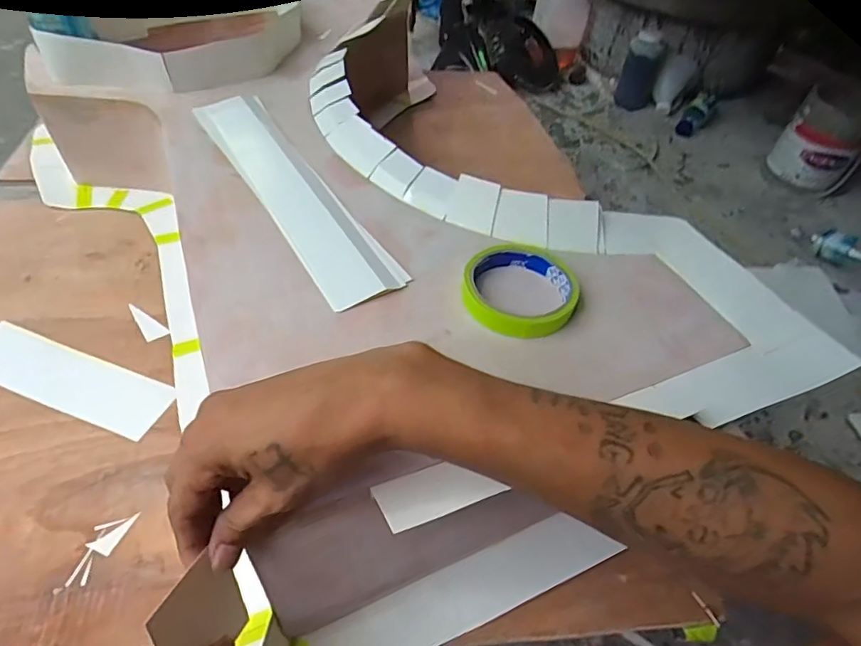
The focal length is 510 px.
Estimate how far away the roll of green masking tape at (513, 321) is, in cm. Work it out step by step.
Edges: (461, 291), (580, 291)
True size ~ 9.6 cm
Size in pixels = 580 - 461 = 119 px
Depth = focal length * true size / size in pixels = 510 * 9.6 / 119 = 41.1 cm
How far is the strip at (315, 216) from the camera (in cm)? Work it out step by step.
Edges: (210, 103), (375, 297)
True size ~ 24.8 cm
Size in pixels = sqrt((375 - 210)**2 + (297 - 103)**2) = 255 px
Depth = focal length * true size / size in pixels = 510 * 24.8 / 255 = 49.6 cm
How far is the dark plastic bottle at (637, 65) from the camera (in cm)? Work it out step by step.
Edges: (654, 30), (628, 110)
True size ~ 23.6 cm
Size in pixels = sqrt((654 - 628)**2 + (110 - 30)**2) = 84 px
Depth = focal length * true size / size in pixels = 510 * 23.6 / 84 = 143.3 cm
